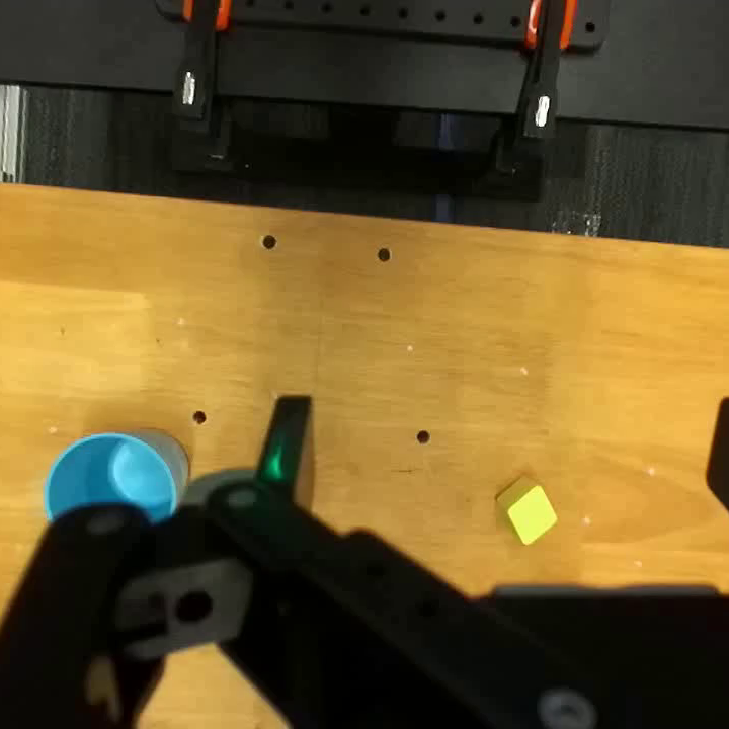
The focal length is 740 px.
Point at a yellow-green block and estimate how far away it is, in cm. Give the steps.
Pixel: (524, 502)
Edge pixels: (512, 485), (544, 533)
Size in the image = √((544 − 512)² + (533 − 485)²) = 58 px
True size ≈ 3.9 cm
Distance from the camera = focal length × true size ÷ size in the image = 740 × 3.9 ÷ 58 = 49.8 cm
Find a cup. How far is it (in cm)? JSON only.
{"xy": [119, 467], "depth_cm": 52.2}
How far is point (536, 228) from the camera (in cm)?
118.3
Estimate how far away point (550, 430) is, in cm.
52.8
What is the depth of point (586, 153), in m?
1.177
